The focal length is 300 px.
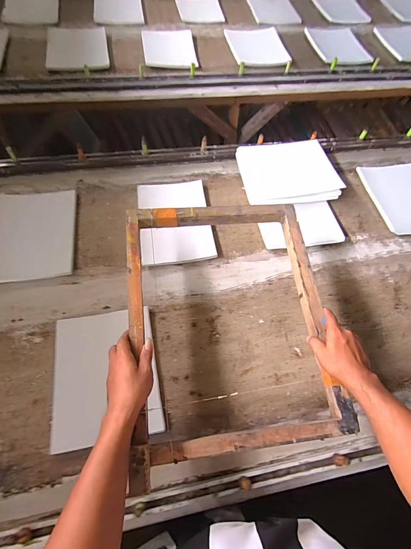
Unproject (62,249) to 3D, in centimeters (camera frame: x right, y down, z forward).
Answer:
(-36.4, -6.4, 75.8)

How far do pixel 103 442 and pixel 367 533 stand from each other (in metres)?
0.442

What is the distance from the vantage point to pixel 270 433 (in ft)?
1.674

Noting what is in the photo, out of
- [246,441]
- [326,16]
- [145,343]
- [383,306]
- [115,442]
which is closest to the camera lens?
[115,442]

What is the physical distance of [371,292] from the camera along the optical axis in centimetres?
78.5

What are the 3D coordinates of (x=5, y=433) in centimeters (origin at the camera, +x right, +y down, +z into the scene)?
(-38.4, 30.5, 57.1)

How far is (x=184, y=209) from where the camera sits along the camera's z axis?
26.65 inches

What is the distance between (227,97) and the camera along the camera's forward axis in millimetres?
1115

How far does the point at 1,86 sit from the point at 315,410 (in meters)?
1.315

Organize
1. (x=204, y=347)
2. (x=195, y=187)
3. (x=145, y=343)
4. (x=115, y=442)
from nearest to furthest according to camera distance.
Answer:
1. (x=115, y=442)
2. (x=145, y=343)
3. (x=204, y=347)
4. (x=195, y=187)

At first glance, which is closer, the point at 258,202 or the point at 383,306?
the point at 383,306

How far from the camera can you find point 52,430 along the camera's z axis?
57.7 centimetres

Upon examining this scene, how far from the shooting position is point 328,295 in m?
0.771

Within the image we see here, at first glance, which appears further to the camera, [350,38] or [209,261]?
[350,38]

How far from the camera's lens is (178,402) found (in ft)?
2.069

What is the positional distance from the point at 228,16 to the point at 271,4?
23.6 cm

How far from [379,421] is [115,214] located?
745mm

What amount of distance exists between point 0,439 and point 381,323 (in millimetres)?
875

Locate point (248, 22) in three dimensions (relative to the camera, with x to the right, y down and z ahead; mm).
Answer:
(185, -1077, 1273)

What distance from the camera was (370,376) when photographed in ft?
1.656

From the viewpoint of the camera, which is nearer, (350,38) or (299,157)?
(299,157)

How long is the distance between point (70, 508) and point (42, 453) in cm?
24.7

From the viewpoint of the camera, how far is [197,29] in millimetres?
1221
